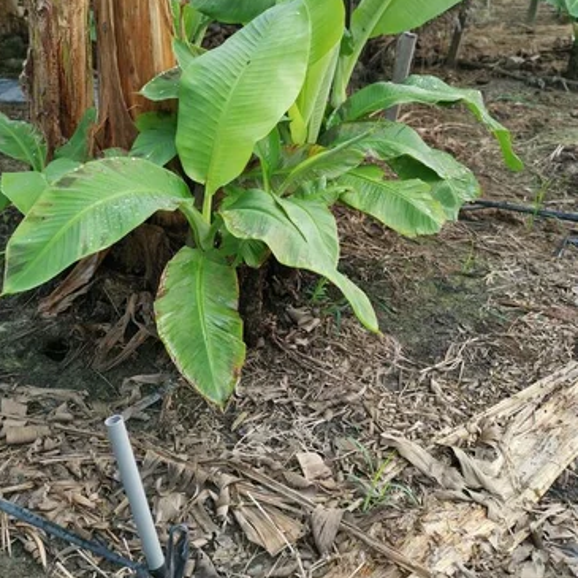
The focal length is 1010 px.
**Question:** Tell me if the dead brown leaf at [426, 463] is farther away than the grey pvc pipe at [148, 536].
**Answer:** yes

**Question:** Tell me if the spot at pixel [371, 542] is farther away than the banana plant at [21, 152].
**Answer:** no

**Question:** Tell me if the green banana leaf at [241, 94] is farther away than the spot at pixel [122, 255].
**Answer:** no

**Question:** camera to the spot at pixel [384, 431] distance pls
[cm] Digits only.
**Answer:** 182.8

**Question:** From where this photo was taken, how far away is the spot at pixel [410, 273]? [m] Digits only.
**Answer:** 2.304

